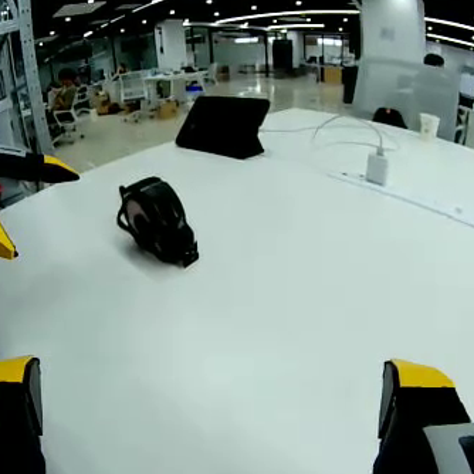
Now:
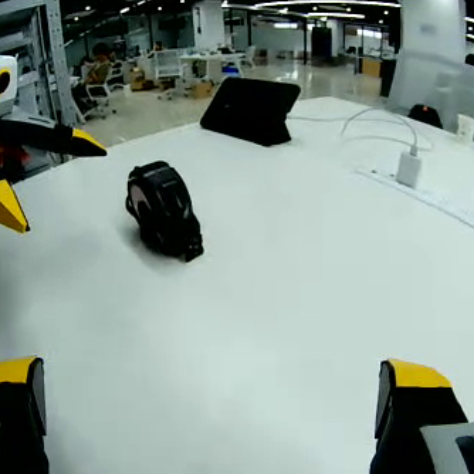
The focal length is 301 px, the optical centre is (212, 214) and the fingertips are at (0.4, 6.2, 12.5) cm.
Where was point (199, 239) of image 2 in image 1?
[194, 246]
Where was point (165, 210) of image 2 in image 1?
[162, 220]
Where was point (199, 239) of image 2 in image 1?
[194, 246]
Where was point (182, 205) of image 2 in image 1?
[177, 215]
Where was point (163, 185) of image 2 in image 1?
[159, 197]
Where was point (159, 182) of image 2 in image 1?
[155, 195]
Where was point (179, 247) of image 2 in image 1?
[176, 254]
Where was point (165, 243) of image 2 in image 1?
[163, 252]
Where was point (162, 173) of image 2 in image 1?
[156, 187]
